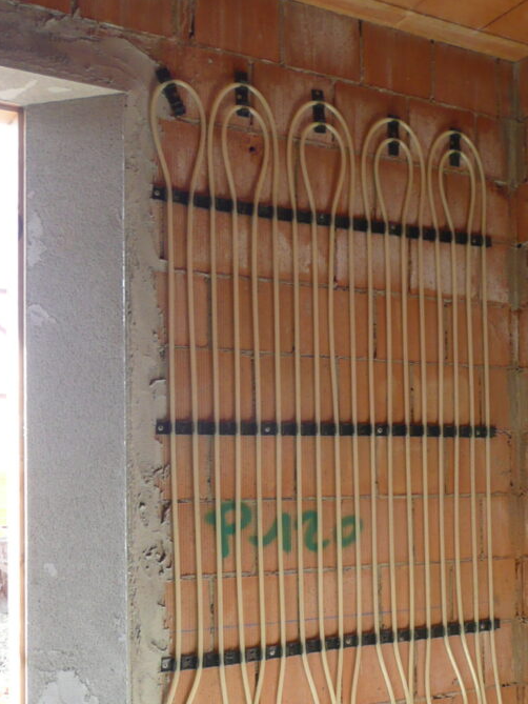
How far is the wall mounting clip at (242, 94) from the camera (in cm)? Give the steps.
Edge pixels: (241, 69), (243, 117)
Physical span ≈ 13.5 cm
Span in pixels = √((243 − 241)² + (117 − 69)²) = 48 px
Focal length ≈ 870 px
Distance from the camera = focal length × physical span / span in pixels = 870 × 13.5 / 48 = 244.7 cm
